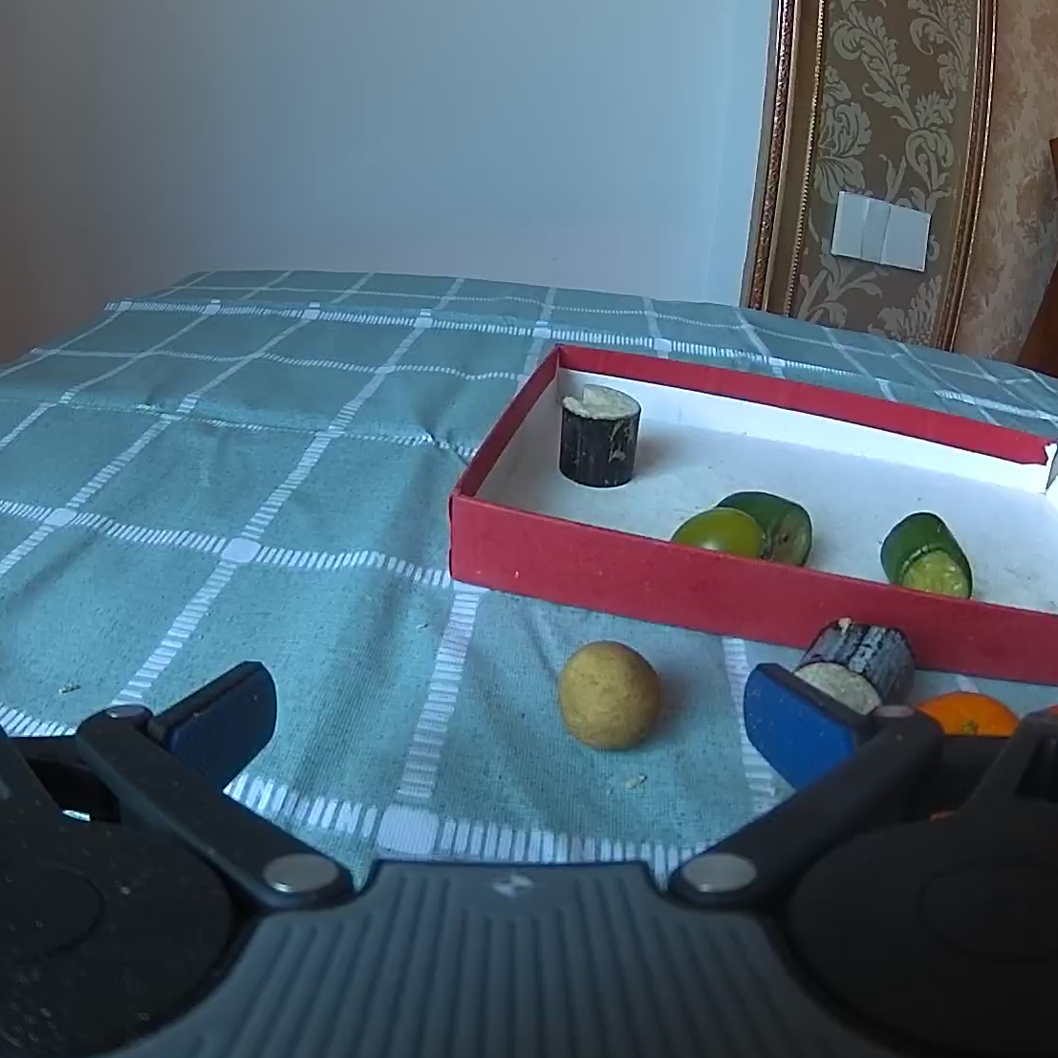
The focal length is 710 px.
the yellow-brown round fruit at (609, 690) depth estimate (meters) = 0.173
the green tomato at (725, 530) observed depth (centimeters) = 22.6
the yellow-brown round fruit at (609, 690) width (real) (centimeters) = 2.6
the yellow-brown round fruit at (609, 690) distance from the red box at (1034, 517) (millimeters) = 304
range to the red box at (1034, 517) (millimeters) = 317
